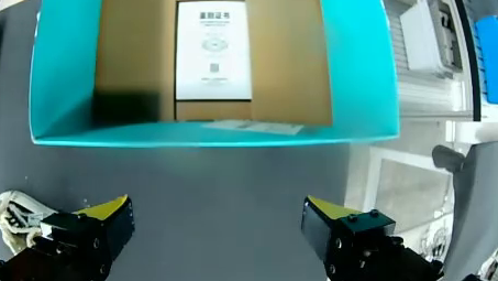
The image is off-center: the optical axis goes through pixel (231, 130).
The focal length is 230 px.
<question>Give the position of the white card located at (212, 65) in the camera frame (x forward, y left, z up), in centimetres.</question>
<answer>(34.7, 1.2, 8.4)</answer>
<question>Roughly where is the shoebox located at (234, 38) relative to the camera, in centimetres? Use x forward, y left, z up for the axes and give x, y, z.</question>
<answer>(34.7, -2.2, 12.9)</answer>
